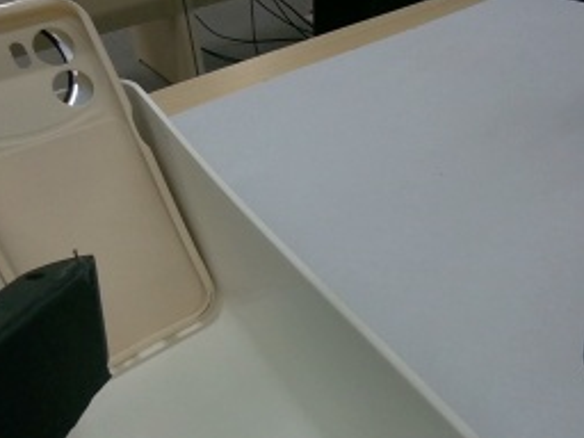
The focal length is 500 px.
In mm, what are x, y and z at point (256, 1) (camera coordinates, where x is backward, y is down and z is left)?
(-1980, -857, 139)

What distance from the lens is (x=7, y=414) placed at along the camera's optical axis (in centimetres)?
6.5

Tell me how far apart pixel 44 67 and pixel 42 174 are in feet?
0.17

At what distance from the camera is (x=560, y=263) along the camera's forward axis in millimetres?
277

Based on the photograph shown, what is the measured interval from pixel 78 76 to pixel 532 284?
261mm

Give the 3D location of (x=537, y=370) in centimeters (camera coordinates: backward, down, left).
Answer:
(-22.7, 7.2, -11.6)

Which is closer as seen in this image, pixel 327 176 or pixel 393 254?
pixel 393 254

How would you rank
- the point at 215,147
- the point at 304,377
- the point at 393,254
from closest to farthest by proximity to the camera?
the point at 304,377
the point at 393,254
the point at 215,147

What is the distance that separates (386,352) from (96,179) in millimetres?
173

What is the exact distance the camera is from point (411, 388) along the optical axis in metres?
0.12

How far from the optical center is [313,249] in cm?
29.8

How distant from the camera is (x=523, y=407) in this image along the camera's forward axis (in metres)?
0.21

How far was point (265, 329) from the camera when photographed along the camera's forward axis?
0.21 metres

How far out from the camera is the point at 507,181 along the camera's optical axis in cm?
33.8

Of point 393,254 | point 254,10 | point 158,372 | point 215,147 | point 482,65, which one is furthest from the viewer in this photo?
point 254,10

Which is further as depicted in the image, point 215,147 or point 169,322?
point 215,147

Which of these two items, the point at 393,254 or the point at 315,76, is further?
the point at 315,76

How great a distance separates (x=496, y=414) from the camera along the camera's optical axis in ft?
0.70

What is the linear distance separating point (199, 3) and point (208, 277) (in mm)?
1620

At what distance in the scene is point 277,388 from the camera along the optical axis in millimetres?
224

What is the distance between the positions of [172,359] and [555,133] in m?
0.33

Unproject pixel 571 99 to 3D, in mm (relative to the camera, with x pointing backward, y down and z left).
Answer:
(-415, -102, -237)
